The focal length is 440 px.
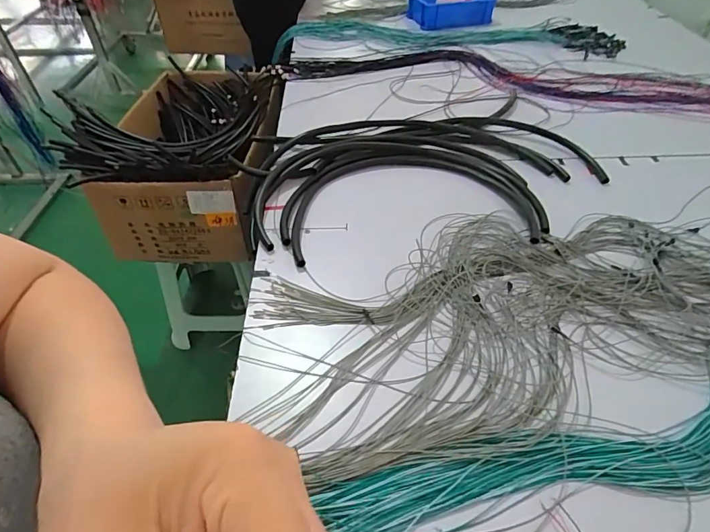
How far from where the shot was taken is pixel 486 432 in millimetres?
476

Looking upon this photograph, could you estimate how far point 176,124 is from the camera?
1.281 metres

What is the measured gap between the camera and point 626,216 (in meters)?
0.692

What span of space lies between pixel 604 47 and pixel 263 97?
2.810 feet

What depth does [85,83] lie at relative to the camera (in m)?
2.376

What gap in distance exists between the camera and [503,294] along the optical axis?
597 mm

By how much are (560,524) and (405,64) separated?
1.008 metres

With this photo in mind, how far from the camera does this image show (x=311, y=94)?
1.038 meters

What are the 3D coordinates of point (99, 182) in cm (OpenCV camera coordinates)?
(-51.7, -16.9, 89.7)

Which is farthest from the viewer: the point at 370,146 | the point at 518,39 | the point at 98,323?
the point at 518,39

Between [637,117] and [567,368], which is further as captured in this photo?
[637,117]

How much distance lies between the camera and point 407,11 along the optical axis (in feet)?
4.229

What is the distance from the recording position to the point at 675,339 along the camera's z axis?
0.538 metres

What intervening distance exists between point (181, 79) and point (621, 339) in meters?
1.245

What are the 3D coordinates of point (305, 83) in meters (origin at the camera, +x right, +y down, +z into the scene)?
(-0.119, -0.437, 1.059)

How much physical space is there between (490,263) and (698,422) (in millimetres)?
290

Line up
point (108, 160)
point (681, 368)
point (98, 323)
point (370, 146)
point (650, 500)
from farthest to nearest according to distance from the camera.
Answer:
point (108, 160), point (370, 146), point (681, 368), point (650, 500), point (98, 323)

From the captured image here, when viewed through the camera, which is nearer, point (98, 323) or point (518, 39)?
point (98, 323)

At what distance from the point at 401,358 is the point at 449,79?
29.31 inches

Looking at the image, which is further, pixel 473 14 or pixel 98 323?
pixel 473 14

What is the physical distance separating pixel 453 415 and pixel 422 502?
98 mm

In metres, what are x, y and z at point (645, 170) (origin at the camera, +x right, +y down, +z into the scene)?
(0.504, -0.166, 0.765)

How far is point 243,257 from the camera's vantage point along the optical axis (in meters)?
1.075
